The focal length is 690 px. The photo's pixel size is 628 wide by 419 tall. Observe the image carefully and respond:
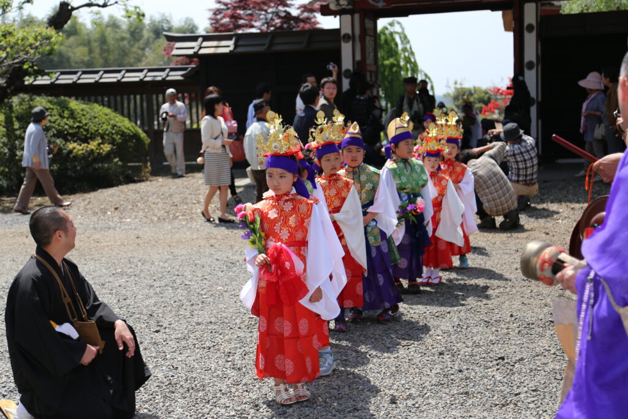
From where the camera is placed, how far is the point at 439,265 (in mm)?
6824

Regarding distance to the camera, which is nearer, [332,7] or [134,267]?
[134,267]

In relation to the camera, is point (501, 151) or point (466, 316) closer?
point (466, 316)

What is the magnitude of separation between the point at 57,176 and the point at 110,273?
6.74 metres

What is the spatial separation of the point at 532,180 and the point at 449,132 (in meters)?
3.38

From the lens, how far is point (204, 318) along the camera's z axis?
18.7 feet

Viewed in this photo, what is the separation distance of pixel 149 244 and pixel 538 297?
16.3 feet

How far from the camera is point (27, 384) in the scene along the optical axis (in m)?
3.65

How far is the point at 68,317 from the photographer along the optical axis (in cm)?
375

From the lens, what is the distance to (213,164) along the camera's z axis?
376 inches

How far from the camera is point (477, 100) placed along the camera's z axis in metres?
27.9

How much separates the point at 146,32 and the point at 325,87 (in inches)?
2399

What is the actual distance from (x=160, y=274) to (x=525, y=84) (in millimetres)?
7223

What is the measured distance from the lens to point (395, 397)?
4.12 meters

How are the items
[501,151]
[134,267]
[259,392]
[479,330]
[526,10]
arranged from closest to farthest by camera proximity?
1. [259,392]
2. [479,330]
3. [134,267]
4. [501,151]
5. [526,10]

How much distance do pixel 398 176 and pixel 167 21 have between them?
65680mm

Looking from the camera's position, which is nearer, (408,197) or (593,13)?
(408,197)

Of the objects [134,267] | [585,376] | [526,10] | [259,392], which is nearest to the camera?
[585,376]

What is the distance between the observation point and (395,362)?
4.68 m

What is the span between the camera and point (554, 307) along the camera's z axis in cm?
279

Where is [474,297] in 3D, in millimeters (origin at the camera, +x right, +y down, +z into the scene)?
(1433, 786, 6141)

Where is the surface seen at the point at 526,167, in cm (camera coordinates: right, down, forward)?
(300, -60, 974)

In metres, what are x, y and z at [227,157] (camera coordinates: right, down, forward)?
(-1.22, -0.74, 9.76)
